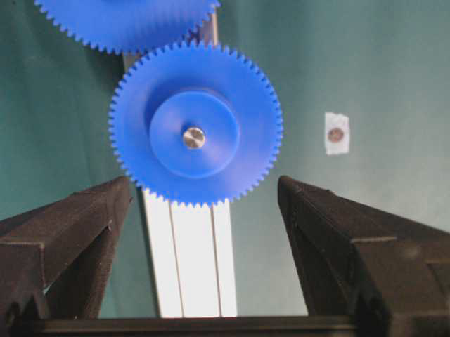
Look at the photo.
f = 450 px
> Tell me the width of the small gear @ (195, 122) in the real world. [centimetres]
about 10.1 cm
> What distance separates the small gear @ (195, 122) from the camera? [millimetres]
about 250 mm
